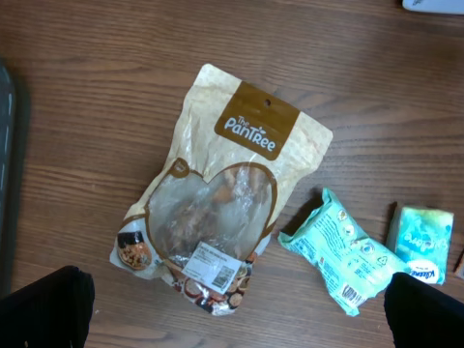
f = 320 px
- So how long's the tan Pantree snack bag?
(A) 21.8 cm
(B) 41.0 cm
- A
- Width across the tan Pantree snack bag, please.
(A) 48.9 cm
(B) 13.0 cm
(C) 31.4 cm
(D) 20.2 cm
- B
